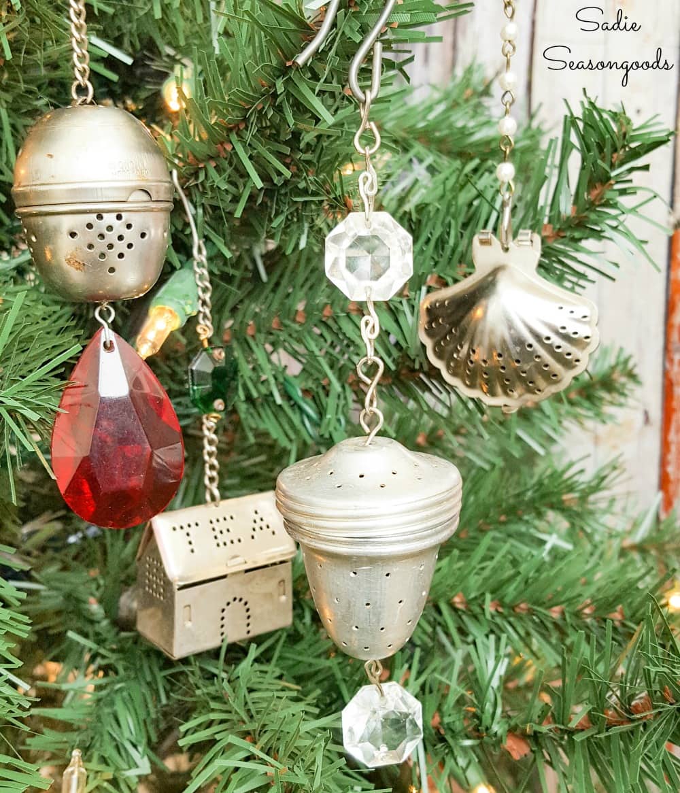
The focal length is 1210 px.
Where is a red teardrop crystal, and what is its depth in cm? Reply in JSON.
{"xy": [116, 439], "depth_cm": 25.2}
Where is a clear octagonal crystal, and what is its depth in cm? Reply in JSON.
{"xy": [369, 256], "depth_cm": 24.1}
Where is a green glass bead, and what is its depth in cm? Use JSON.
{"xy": [212, 380], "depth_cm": 28.1}
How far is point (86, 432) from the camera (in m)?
0.250
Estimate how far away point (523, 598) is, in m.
0.299
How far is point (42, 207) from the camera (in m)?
0.237
